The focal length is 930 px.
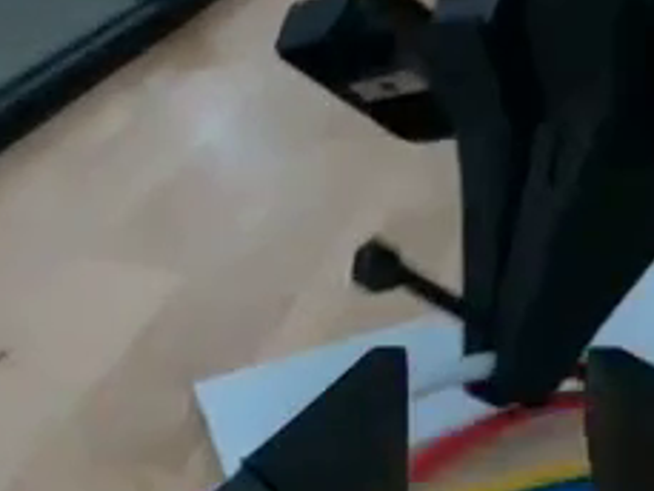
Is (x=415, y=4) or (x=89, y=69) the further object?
(x=89, y=69)

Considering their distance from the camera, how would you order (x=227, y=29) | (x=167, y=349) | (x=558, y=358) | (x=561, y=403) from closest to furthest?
(x=558, y=358) → (x=561, y=403) → (x=167, y=349) → (x=227, y=29)

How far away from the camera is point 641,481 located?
3.36 inches

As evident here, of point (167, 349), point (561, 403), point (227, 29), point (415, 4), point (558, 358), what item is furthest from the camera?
point (227, 29)

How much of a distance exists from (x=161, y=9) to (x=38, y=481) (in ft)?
1.09

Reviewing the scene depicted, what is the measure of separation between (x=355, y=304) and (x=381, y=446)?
0.787 feet

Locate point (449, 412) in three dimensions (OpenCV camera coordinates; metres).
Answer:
(0.037, 0.049, 0.273)

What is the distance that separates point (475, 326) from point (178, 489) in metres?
0.11

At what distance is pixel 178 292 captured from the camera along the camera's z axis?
1.087 feet

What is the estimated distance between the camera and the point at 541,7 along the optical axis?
0.595ft

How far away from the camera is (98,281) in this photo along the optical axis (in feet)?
1.12

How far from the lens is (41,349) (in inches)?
12.21

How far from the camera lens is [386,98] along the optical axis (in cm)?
25.9

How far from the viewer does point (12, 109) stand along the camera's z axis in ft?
1.42

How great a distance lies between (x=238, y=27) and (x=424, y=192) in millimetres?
213

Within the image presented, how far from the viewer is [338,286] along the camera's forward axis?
12.97 inches

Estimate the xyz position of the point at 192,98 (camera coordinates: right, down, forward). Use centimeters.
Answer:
(-6.5, -7.3, 46.5)

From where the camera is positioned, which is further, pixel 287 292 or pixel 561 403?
pixel 287 292

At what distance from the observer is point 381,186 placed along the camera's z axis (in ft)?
1.26

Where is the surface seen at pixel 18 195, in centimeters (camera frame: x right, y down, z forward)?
(-12.4, -2.1, 39.2)

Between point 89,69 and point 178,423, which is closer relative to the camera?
point 178,423

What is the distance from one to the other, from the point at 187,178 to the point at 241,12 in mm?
194

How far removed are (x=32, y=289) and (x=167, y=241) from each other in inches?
2.01
